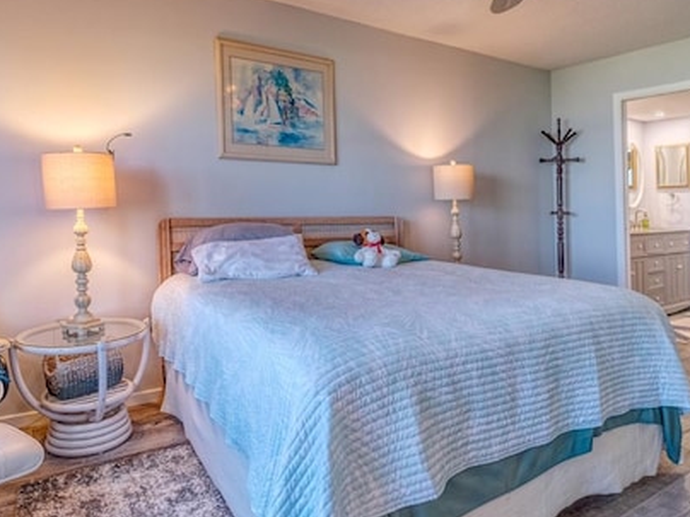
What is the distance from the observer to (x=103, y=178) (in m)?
2.60

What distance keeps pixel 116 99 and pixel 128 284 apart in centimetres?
111

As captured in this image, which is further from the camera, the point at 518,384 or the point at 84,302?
the point at 84,302

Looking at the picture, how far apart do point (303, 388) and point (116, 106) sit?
2.47m

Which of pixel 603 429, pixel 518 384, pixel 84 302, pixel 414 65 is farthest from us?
pixel 414 65

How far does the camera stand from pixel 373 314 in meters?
1.78

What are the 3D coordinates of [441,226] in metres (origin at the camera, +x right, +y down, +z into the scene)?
(0.86, -0.29, 4.54)

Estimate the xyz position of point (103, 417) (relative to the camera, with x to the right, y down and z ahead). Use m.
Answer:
(-1.22, 0.80, 2.57)

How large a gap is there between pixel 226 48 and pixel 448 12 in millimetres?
1638

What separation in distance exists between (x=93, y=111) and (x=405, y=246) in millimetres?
2510

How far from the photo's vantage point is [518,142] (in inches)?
200

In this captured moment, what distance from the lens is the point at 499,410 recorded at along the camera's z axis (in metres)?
1.56

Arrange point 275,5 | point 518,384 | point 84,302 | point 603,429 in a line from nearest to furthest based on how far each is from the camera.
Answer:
point 518,384 → point 603,429 → point 84,302 → point 275,5

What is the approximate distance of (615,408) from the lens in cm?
186

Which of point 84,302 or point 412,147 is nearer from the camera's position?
point 84,302

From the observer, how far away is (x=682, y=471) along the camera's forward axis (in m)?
2.20

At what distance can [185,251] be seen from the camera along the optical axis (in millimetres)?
3067

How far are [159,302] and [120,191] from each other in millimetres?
724

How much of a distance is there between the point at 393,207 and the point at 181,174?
1.74 m

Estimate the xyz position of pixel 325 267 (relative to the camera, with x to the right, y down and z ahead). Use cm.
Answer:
(-13, 5, 327)

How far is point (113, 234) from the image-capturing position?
3033mm

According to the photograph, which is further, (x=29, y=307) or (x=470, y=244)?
(x=470, y=244)

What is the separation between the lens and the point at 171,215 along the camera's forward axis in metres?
3.21
